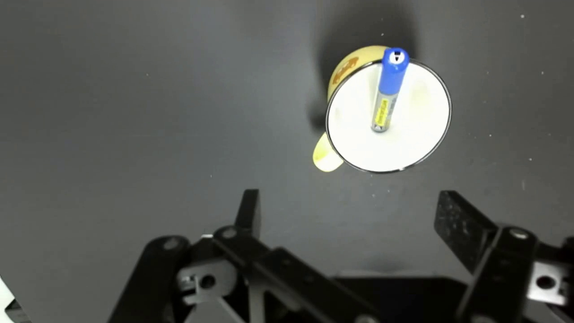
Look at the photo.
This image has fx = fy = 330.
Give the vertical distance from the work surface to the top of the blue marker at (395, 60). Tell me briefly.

It reaches 4.5 inches.

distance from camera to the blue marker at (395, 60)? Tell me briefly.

Estimated at 8.4 inches.

